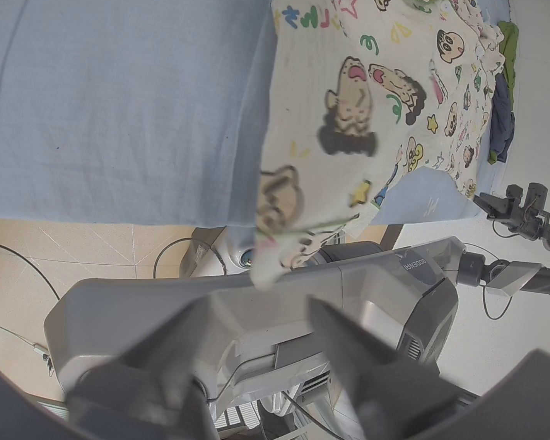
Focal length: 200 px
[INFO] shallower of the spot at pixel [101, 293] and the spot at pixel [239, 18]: spot at pixel [239, 18]
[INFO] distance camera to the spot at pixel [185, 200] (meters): 0.116
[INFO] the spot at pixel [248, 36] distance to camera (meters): 0.086
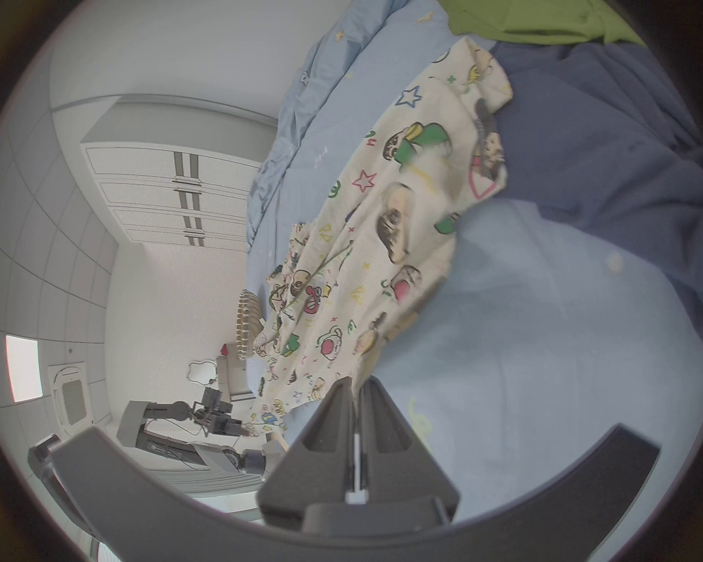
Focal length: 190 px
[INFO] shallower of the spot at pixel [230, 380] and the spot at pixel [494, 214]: spot at pixel [494, 214]
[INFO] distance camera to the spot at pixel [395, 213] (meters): 0.132
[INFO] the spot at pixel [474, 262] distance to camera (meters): 0.118
